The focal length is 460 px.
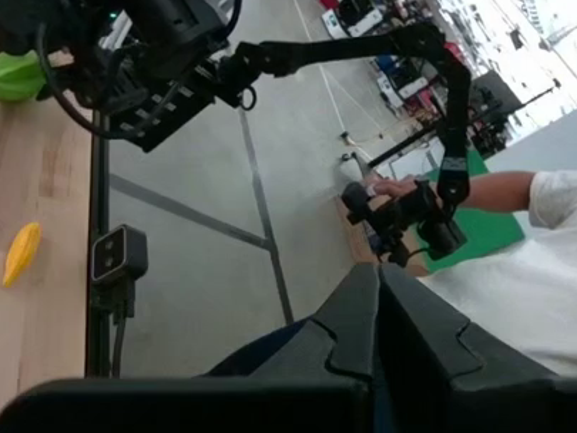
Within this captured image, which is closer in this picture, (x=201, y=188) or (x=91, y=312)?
(x=91, y=312)

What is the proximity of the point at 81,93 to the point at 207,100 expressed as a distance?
0.451 metres

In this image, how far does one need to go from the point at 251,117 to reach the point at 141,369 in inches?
78.11

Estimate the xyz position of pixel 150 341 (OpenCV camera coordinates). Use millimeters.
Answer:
(-458, 418, 1623)

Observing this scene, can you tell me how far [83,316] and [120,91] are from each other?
0.204 meters

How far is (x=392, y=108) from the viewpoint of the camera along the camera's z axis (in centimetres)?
508.1

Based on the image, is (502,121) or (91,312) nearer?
(91,312)

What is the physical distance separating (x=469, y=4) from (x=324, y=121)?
1853mm

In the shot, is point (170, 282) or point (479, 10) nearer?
point (170, 282)

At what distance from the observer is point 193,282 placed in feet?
6.321

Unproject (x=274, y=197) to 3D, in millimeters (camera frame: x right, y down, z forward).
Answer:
(-78, -117, 2825)

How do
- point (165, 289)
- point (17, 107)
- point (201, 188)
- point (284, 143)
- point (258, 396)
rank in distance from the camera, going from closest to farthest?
point (258, 396) < point (17, 107) < point (165, 289) < point (201, 188) < point (284, 143)

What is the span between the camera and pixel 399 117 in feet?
16.513

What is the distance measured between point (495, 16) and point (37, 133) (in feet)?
15.329

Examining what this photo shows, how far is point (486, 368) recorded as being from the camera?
0.058 meters

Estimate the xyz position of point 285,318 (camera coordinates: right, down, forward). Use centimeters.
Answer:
(-0.7, 49.6, 228.6)

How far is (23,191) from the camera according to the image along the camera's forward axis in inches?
17.79

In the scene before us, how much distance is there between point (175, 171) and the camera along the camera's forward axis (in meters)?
2.210

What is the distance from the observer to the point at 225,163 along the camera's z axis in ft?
8.545

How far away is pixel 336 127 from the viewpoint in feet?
14.729

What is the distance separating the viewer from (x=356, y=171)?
4218 mm

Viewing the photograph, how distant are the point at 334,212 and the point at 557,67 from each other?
8.053ft

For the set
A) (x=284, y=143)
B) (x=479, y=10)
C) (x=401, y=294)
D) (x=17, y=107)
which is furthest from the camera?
(x=479, y=10)
